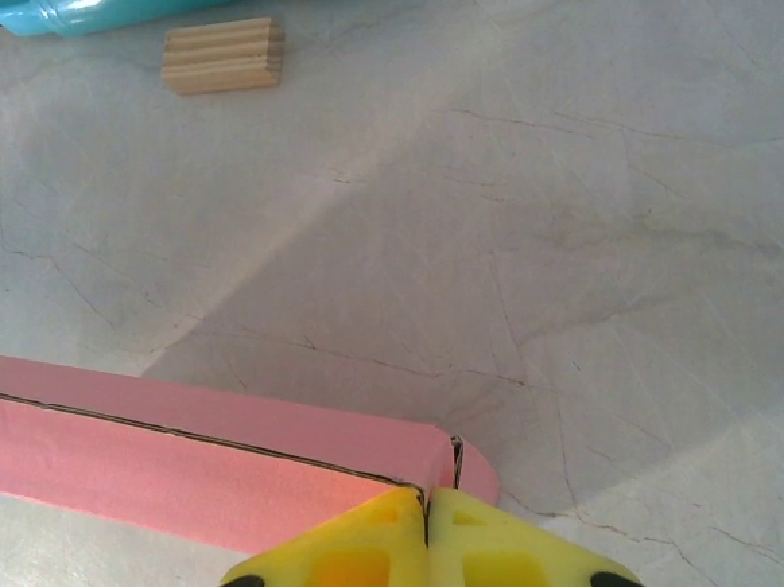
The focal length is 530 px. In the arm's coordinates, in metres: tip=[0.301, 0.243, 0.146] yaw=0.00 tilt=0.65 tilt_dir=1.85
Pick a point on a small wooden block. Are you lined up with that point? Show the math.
Small wooden block: at (229, 55)
Going straight down, the gripper lands at: (490, 452)
Gap right in the image ≈ -0.120 m
Gap up in the image ≈ 0.191 m
Image right, in the arm's axes = (cos(yaw), sin(yaw)) = (cos(0.00), sin(0.00)) = (1.000, 0.000)
Image up, in the arm's axes = (-sin(yaw), cos(yaw)) = (0.000, 1.000)
Move = gap right · image right + gap up · image up = -0.120 · (1.000, 0.000) + 0.191 · (0.000, 1.000) = (-0.120, 0.191) m
Goal = tip + move = (0.301, 0.243) + (-0.120, 0.191) = (0.181, 0.434) m
Distance to move = √((-0.120)² + 0.191²) = 0.226 m
Lined up (within 0.02 m)? 0.226 ≥ 0.02, so no
